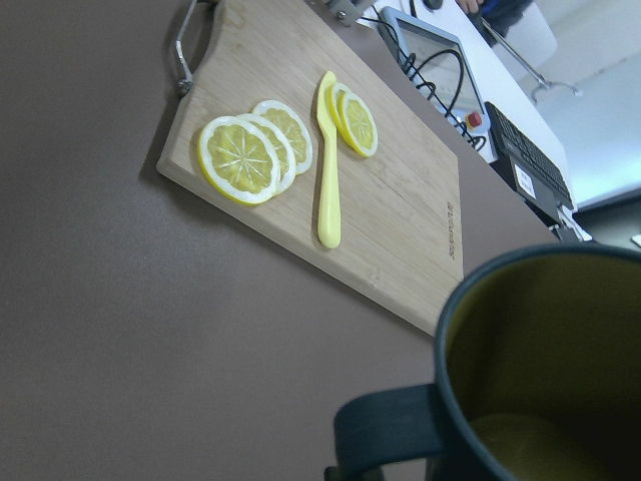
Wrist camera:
(1) i need the depth for pixel <582, 366>
(in millimeters) Use a full sentence.
Solution: The camera's distance to pixel <582, 366> comes out to 143 mm.
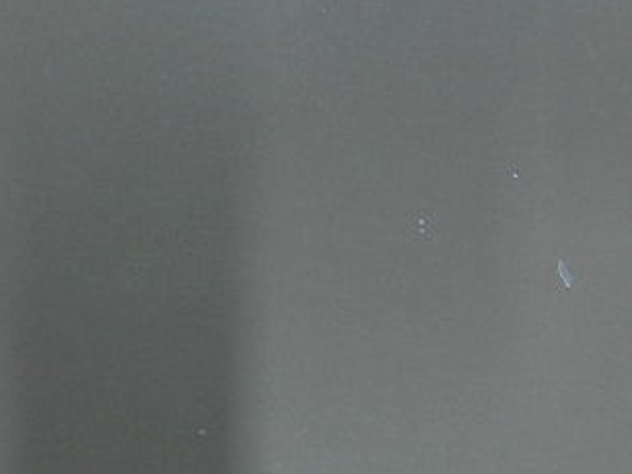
(2) i need the depth for pixel <285, 66>
(in millimeters) Use a full sentence.
Solution: The camera's distance to pixel <285, 66> comes out to 430 mm.
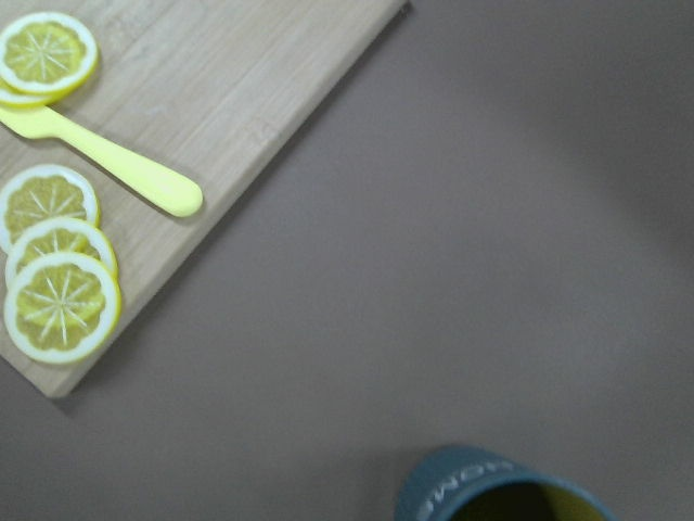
(3) i need the depth for pixel <659, 159>
(in millimeters) Use a full sentence.
Solution: The camera's distance to pixel <659, 159> comes out to 321 mm.
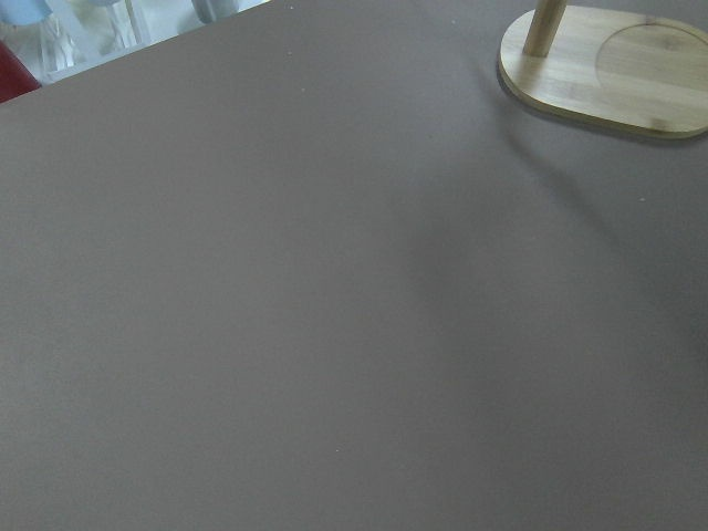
(4) i need the depth for pixel <114, 188>
(in millimeters) Use a full sentence.
Solution: The camera's distance to pixel <114, 188> comes out to 476 mm.
